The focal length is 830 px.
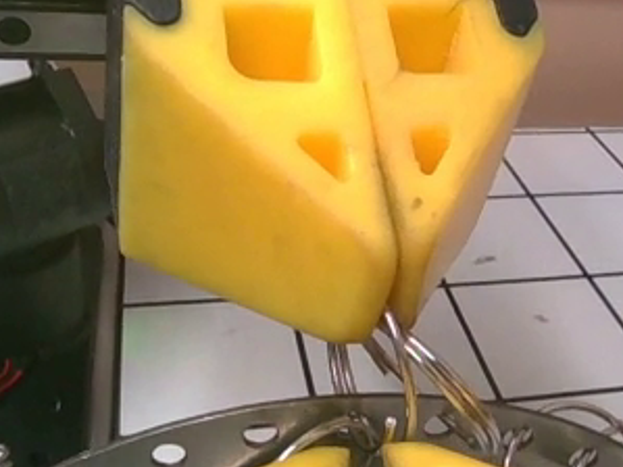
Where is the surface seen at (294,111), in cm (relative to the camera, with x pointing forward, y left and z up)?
(8.4, 0.2, 1.3)

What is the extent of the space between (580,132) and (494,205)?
16.5 centimetres

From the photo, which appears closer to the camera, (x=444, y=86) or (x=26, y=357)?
(x=444, y=86)

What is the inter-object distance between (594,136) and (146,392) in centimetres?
46.7

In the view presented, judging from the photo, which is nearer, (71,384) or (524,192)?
(71,384)

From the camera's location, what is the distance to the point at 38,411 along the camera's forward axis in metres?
0.408

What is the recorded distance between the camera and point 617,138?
27.99 inches

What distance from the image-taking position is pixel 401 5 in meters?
0.096

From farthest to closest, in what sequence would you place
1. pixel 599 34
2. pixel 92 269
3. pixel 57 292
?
1. pixel 599 34
2. pixel 92 269
3. pixel 57 292

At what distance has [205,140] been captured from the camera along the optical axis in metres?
0.085

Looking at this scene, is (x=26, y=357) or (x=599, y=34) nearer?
(x=26, y=357)

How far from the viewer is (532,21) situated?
10.1cm

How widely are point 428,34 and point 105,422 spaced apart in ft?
1.184

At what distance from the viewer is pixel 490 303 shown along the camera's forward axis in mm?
512

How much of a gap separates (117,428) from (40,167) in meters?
0.137

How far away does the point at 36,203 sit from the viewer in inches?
14.39

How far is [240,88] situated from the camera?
0.277ft

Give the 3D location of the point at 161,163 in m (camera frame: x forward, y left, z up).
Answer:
(0.090, 0.016, 0.008)

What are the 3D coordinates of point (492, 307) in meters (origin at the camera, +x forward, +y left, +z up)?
(0.508, -0.113, -0.045)

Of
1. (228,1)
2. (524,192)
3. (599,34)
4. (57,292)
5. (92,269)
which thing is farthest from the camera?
(599,34)

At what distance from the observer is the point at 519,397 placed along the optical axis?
0.448 metres

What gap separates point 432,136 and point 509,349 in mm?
409

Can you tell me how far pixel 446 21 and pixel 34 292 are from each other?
0.343 m
